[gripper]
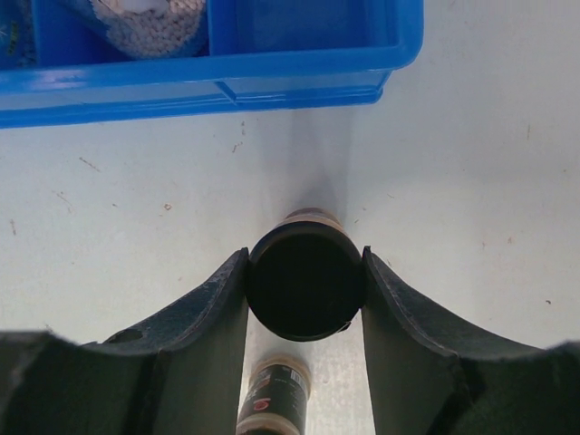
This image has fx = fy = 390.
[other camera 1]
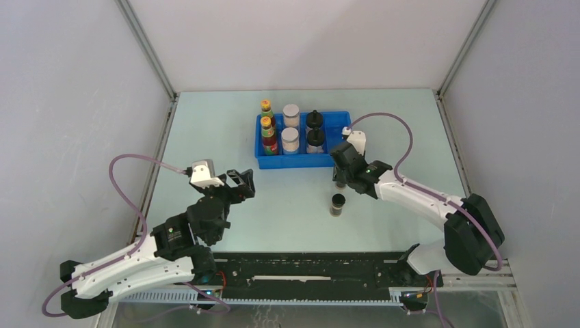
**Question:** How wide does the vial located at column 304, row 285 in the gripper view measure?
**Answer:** 1.6 inches

